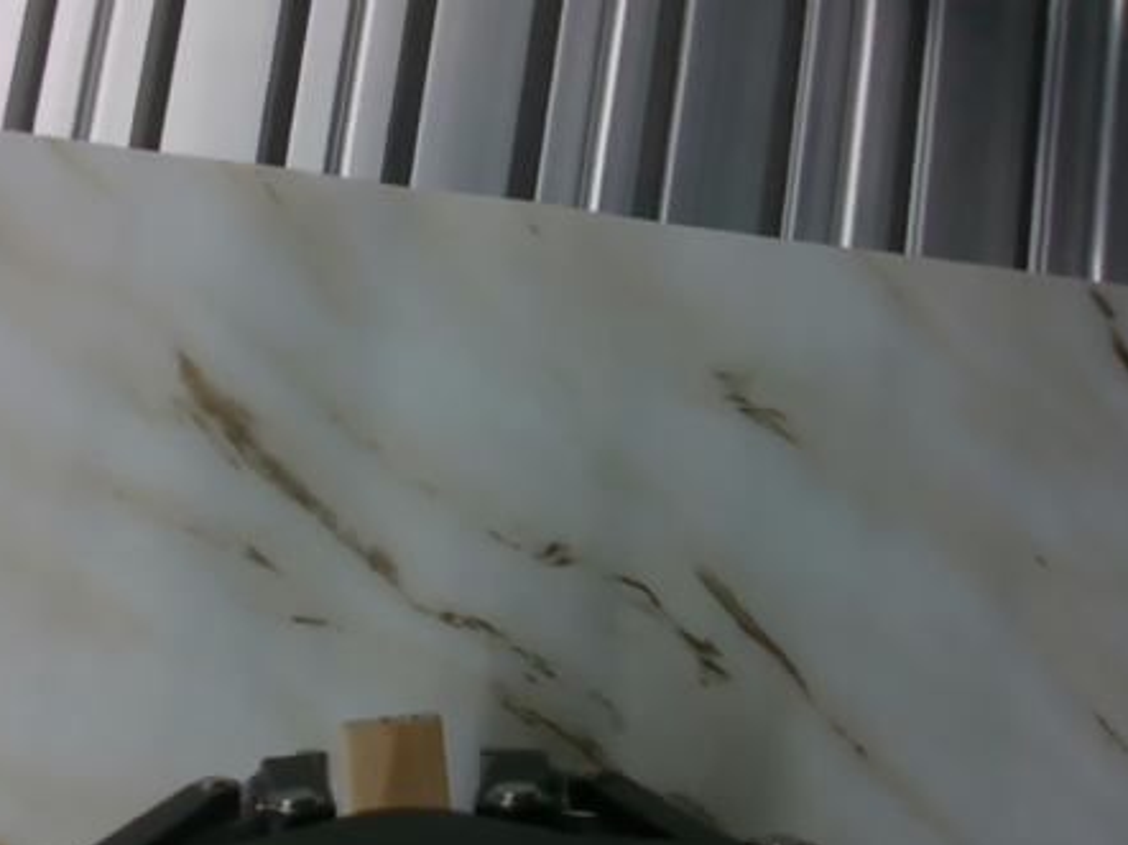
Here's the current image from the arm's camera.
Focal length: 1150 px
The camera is 0.347 m above the table.
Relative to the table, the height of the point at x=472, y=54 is 0.000 m.
